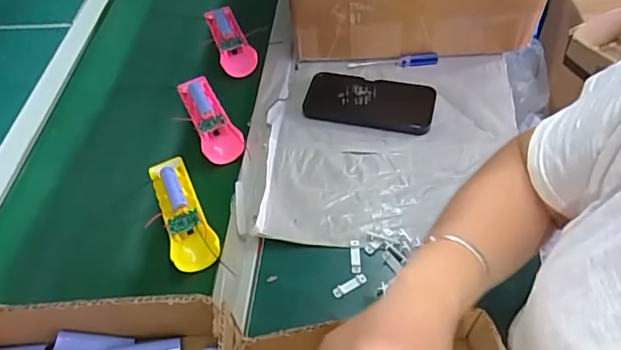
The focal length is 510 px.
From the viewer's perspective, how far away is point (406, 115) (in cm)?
68.0

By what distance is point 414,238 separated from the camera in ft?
1.75

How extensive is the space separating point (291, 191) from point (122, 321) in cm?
23.7

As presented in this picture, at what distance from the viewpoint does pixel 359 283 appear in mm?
520

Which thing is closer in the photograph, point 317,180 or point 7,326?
point 7,326

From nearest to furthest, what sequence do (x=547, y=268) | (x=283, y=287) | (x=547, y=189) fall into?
(x=547, y=268) < (x=547, y=189) < (x=283, y=287)

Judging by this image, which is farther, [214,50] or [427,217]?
[214,50]

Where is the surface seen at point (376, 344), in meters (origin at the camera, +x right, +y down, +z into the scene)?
(0.039, 0.100, 0.299)

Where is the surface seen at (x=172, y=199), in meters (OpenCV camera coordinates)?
(-0.156, 0.028, 0.572)

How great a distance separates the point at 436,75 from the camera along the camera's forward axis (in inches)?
26.62

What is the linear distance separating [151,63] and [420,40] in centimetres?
36.2

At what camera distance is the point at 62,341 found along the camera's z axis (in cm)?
44.1

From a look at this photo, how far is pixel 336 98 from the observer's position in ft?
2.49

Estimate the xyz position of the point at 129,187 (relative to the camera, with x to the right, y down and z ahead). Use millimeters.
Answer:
(-245, 17, 683)

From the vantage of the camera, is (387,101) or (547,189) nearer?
(547,189)

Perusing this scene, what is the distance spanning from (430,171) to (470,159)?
0.166 feet

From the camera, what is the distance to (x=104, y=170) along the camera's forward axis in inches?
26.89

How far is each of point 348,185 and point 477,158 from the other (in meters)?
0.16

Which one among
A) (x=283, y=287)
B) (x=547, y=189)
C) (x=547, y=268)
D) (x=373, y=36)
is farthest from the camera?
(x=373, y=36)

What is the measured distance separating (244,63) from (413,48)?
232 mm

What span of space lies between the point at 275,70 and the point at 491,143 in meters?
0.30

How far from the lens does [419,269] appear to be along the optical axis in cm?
36.3

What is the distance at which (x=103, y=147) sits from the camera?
683 mm
